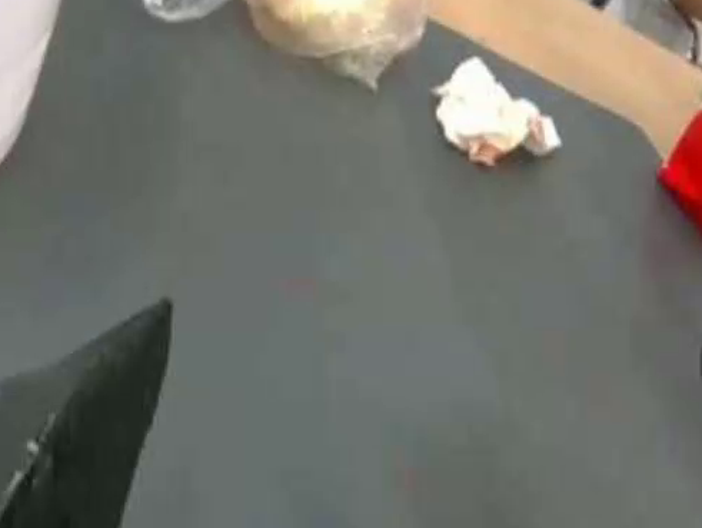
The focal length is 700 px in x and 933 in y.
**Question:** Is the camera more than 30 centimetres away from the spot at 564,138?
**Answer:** yes

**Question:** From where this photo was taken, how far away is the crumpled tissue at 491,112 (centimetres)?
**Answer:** 40.8 centimetres

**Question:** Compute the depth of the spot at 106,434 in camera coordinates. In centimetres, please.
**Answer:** 10.3 centimetres

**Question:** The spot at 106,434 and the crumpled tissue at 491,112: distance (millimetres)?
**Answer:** 337 millimetres

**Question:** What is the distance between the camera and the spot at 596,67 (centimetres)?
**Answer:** 67.4 centimetres

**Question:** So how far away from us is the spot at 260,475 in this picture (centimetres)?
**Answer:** 20.5 centimetres

